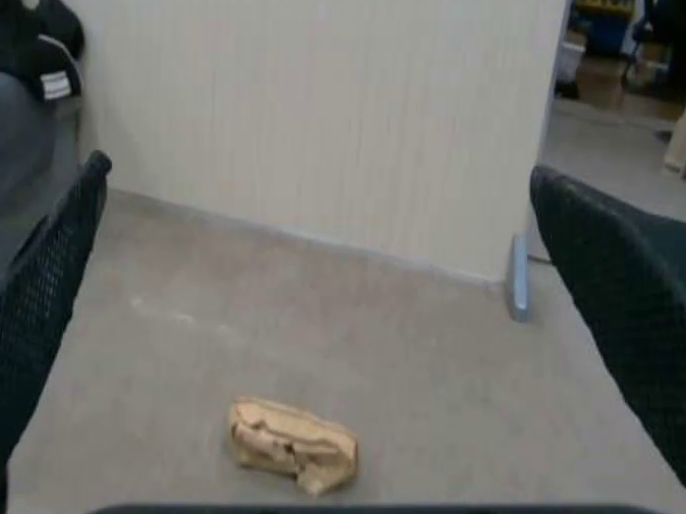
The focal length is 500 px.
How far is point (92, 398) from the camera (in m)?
0.777
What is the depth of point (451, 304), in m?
1.122
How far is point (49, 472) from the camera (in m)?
0.659
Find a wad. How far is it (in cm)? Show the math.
Location: (293, 444)
Endpoints: (228, 419), (356, 472)
Size in the image = √((356 - 228)² + (472 - 419)²) = 139 px
Real size ≈ 18.4 cm
Distance = focal length × real size / size in the image = 500 × 18.4 / 139 = 66.2 cm
